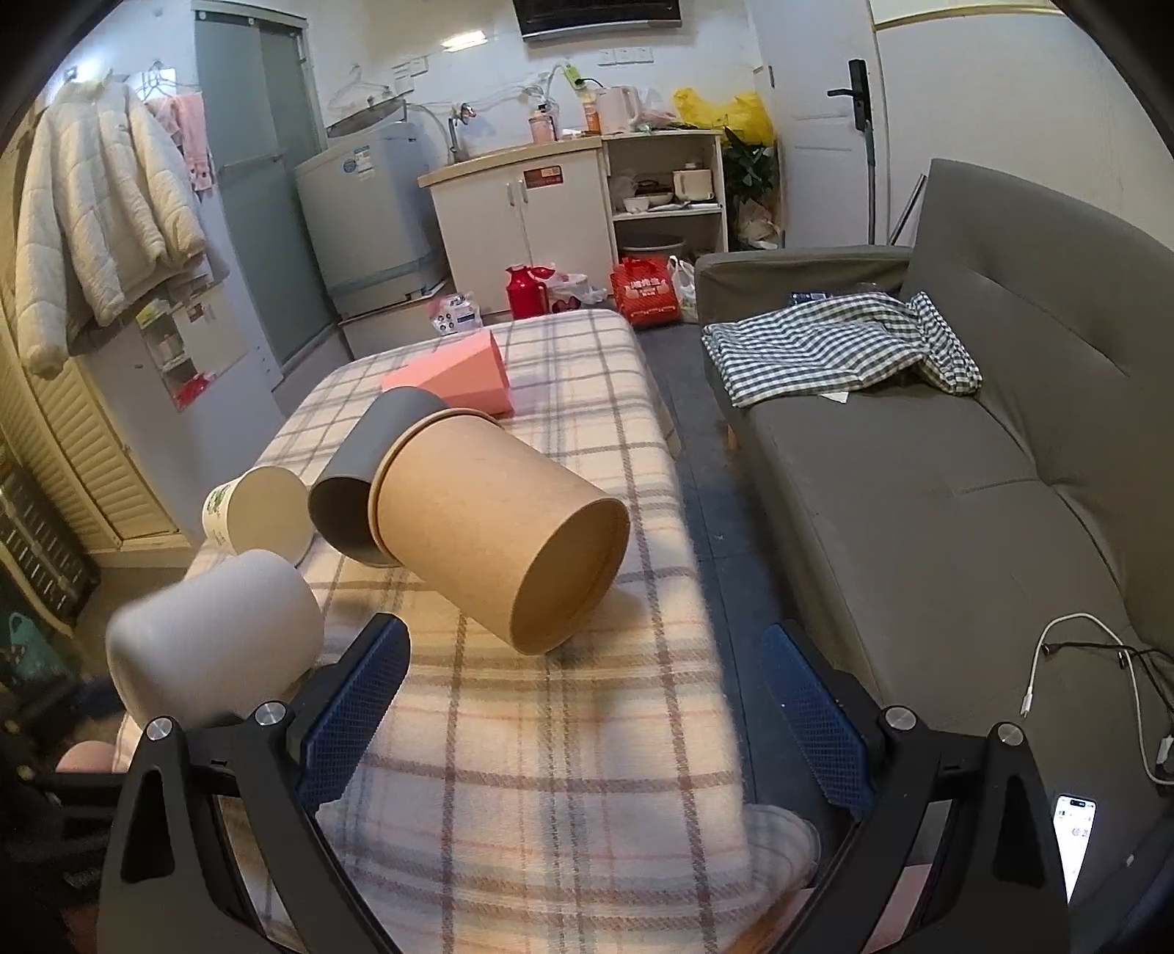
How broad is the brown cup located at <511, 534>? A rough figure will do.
About 7 centimeters.

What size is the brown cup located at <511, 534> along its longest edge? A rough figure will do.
Best guess, 12 centimeters.

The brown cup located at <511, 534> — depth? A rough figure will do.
Maybe 15 centimeters.

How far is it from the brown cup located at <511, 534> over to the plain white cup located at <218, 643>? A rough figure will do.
roughly 13 centimeters

